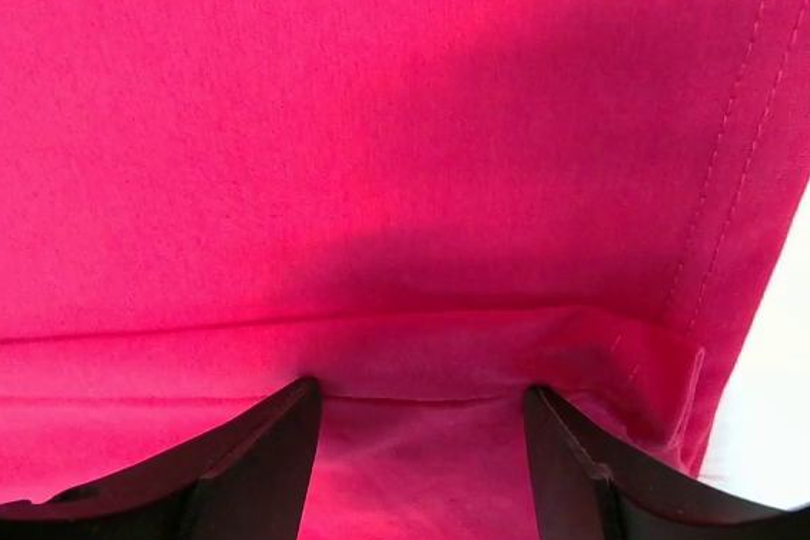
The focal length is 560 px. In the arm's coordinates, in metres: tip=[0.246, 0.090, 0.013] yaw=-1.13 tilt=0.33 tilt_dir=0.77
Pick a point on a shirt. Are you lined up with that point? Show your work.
Shirt: pixel (415, 158)
Spot straight below the gripper: (421, 397)
Offset right in the picture ≈ -0.001 m
Offset up in the picture ≈ 0.063 m
Picture right, in the arm's axes = (cos(yaw), sin(yaw)) = (cos(-1.13), sin(-1.13)) = (0.427, -0.904)
Picture up, in the arm's axes = (-sin(yaw), cos(yaw)) = (0.904, 0.427)
Move = offset right * picture right + offset up * picture up = -0.001 * (0.427, -0.904) + 0.063 * (0.904, 0.427) = (0.057, 0.028) m
New position = tip + move = (0.246, 0.090) + (0.057, 0.028) = (0.303, 0.118) m
Length of the move = sqrt(0.057^2 + 0.028^2) = 0.064 m
Lined up (within 0.02 m)? 0.064 >= 0.02, so no
